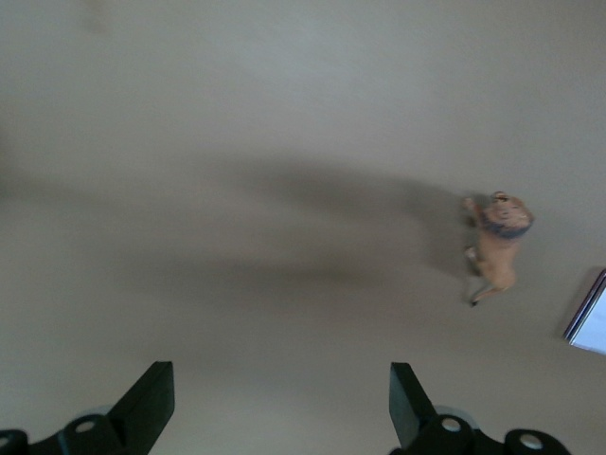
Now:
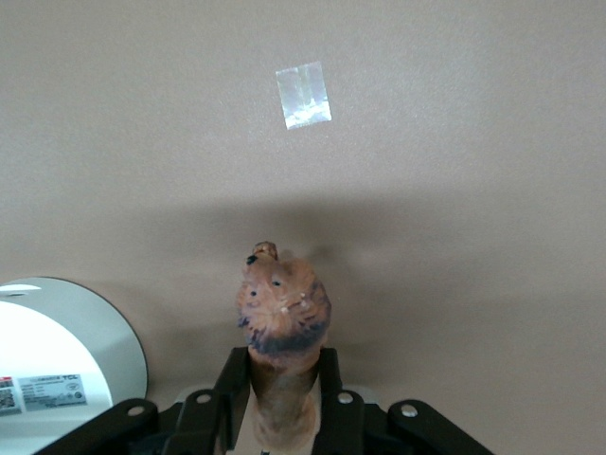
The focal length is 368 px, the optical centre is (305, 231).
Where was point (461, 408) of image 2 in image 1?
[160, 237]
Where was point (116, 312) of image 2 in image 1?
out of view
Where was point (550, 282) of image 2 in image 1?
[219, 177]
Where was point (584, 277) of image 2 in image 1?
[238, 180]
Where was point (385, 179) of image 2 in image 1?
[135, 86]
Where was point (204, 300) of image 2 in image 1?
[18, 125]
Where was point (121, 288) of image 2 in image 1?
out of view
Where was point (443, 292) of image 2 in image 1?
[159, 164]
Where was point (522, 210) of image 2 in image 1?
[209, 129]
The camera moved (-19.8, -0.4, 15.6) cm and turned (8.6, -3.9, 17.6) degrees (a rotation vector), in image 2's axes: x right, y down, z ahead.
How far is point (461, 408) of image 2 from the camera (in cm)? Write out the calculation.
In image 1: (160, 237)
Lens distortion: small
Without the rotation = (160, 237) rotated by (-8.6, 3.9, -17.6) degrees = (202, 331)
Shift in x = 202 - 461 = -259 px
Pixels from centre = 202 - 305 = -103 px
Depth = (focal length * move right - pixels from centre * move ahead) / shift = (368 * (-19.8) - (-103) * 15.6) / (-259) = (-7286.4 - (-1606.8)) / (-259) = -5679.6 / (-259) = 21.9 cm
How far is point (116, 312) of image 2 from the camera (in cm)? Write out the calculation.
In image 1: out of view, so can't triangulate
Estimated depth ≈ 21.2 cm
